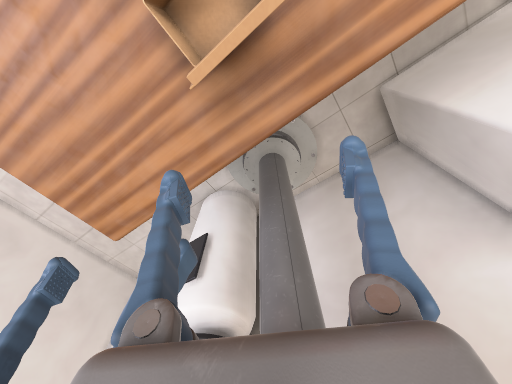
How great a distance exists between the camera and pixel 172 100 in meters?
0.378

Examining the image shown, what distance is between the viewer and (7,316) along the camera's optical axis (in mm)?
1267

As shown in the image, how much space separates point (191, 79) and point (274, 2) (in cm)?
10.2

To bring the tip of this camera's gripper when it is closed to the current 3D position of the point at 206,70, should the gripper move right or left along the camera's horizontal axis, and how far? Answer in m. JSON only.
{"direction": "left", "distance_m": 0.054}

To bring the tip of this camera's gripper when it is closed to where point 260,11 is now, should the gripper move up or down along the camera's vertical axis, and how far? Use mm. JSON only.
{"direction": "up", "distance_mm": 143}

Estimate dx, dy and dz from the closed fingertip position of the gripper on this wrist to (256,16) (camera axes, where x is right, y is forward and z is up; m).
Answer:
(-0.003, 0.016, 0.140)

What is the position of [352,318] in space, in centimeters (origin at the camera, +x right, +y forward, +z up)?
(2.8, 6.1, -3.6)

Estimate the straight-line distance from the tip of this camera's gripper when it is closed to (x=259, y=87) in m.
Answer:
0.249

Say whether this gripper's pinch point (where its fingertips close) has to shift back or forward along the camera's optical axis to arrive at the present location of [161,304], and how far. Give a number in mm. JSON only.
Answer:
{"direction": "back", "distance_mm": 99}

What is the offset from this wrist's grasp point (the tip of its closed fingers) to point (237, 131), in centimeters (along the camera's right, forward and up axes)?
(-3.9, 23.3, 9.8)

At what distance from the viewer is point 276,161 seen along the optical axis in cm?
105.3

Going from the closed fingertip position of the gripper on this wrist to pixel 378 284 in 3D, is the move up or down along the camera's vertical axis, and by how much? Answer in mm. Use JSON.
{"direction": "down", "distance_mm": 47}

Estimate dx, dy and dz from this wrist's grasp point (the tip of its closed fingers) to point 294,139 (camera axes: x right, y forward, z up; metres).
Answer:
(0.213, 1.019, 0.277)

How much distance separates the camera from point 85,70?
35.3 centimetres

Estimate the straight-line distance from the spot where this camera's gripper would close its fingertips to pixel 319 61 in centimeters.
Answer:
27.4

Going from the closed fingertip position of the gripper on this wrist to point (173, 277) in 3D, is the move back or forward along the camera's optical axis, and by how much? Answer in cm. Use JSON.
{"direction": "back", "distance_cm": 7.1}

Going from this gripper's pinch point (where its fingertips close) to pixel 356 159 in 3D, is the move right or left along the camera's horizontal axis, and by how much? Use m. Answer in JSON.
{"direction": "right", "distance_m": 0.060}

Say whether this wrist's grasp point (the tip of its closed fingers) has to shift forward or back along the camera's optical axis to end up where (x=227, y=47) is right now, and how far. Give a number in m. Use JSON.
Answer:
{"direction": "forward", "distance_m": 0.029}
